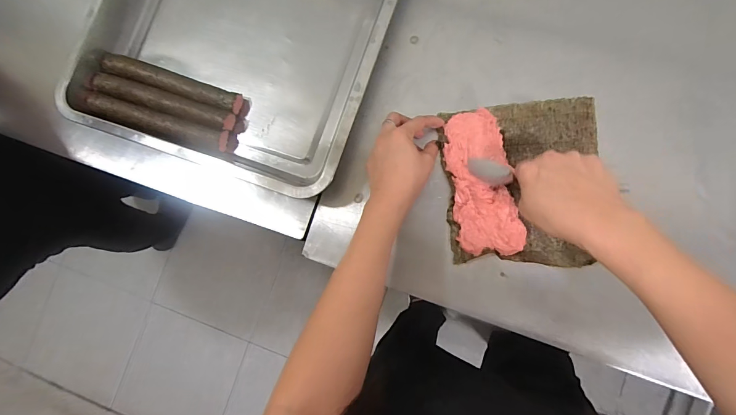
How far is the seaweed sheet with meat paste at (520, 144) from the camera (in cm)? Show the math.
Edge pixels: (517, 103), (517, 261)
True size ≈ 19.2 cm
Apparent size = 261 - 103 = 158 px
Focal length ≈ 360 px
Depth = focal length × true size / apparent size = 360 × 19.2 / 158 = 43.7 cm
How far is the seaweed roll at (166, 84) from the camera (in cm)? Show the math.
Edge pixels: (101, 58), (249, 107)
True size ≈ 21.2 cm
Apparent size = √((249 - 101)² + (107 - 58)²) = 156 px
Depth = focal length × true size / apparent size = 360 × 21.2 / 156 = 48.9 cm
